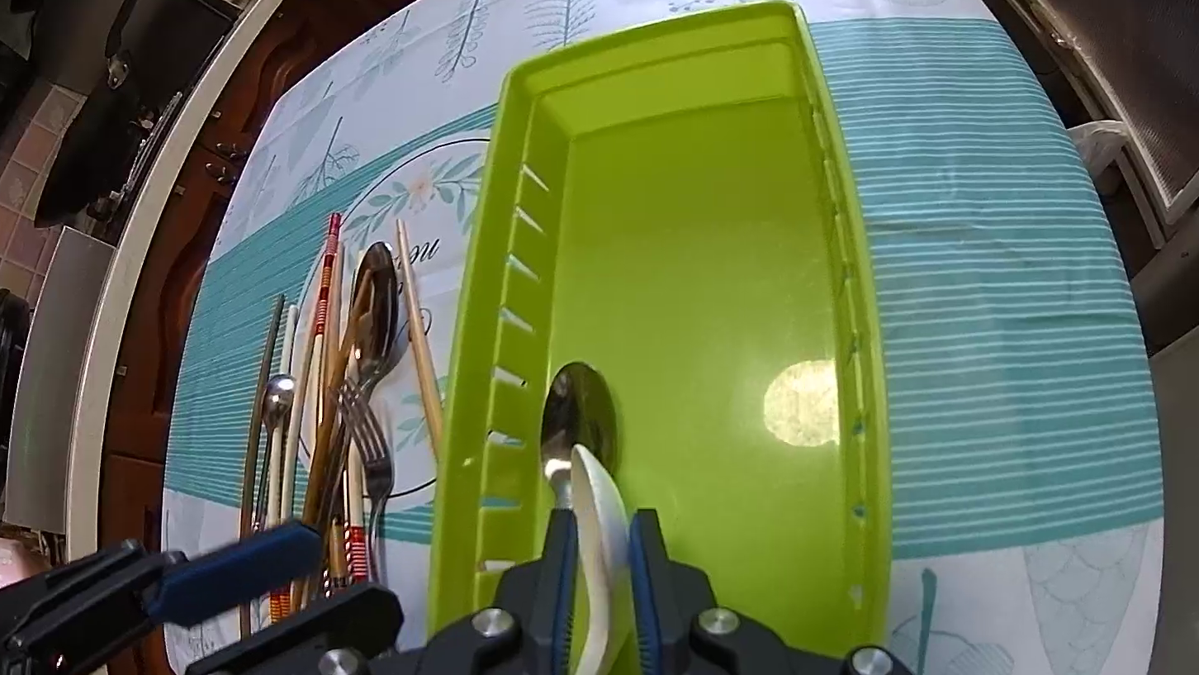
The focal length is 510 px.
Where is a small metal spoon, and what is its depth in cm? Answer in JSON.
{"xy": [578, 407], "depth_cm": 15.9}
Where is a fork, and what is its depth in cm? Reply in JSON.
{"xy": [376, 459], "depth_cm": 21.6}
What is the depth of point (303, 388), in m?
0.26
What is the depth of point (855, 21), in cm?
16.9
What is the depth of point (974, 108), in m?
0.14
